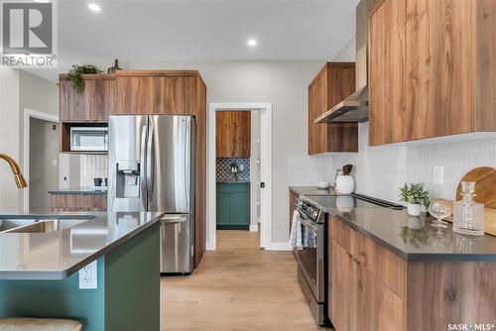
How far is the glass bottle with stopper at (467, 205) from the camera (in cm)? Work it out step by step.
Edges: (468, 181), (468, 235)
True span ≈ 25.1 cm
Span in the image = 235 - 181 = 54 px
Focal length ≈ 310 px
Distance from the camera = focal length · true span / span in the image = 310 · 25.1 / 54 = 144.1 cm
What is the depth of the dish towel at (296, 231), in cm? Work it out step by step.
Edges: (294, 210), (296, 248)
True span ≈ 36.4 cm
Span in the image = √((296 - 294)² + (248 - 210)²) = 38 px
Distance from the camera = focal length · true span / span in the image = 310 · 36.4 / 38 = 296.9 cm
